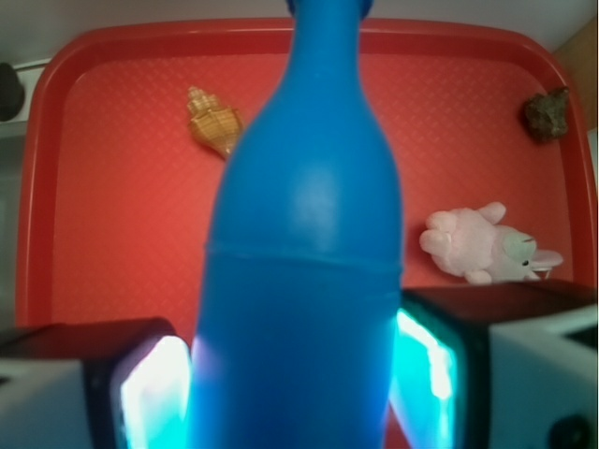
<question>So how far away from us is the spot at pixel (578,271) in this picture in inches? Tell me briefly.</question>
<answer>The range from the camera to the spot at pixel (578,271) is 8.1 inches.</answer>
<question>So how far away from us is the spot at pixel (568,25) in this picture in inches? Tell me briefly.</question>
<answer>The range from the camera to the spot at pixel (568,25) is 7.8 inches.</answer>
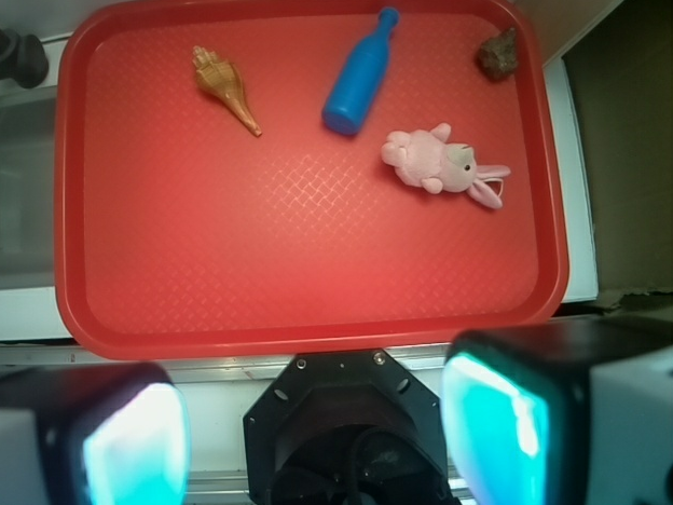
<question>So how far away from us is the spot at pixel (323,228) in this picture in inches? Tell me briefly.</question>
<answer>The range from the camera to the spot at pixel (323,228) is 11.3 inches.</answer>
<question>So how far away from us is the spot at pixel (141,245) in this picture in inches? Tell me briefly.</question>
<answer>The range from the camera to the spot at pixel (141,245) is 10.8 inches.</answer>
